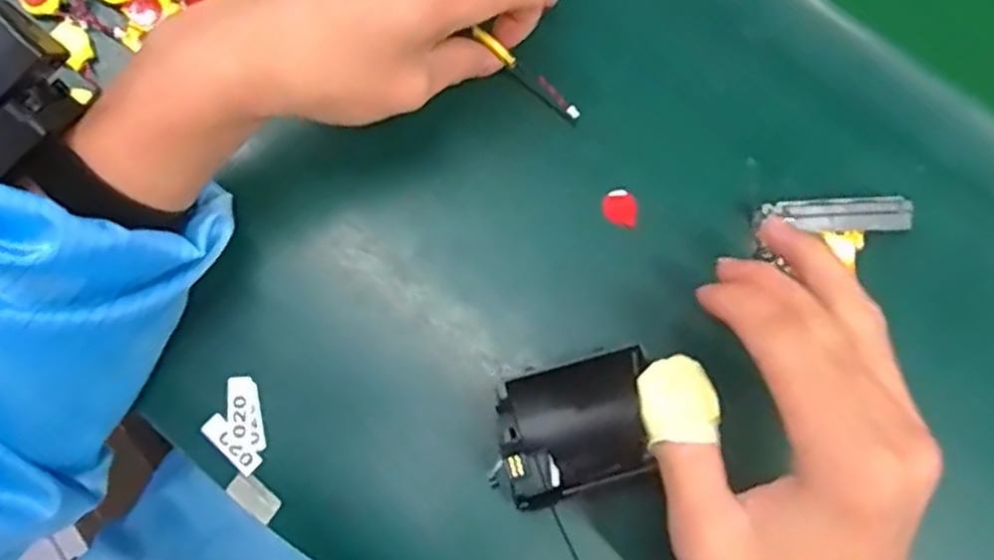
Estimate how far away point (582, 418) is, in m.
0.310
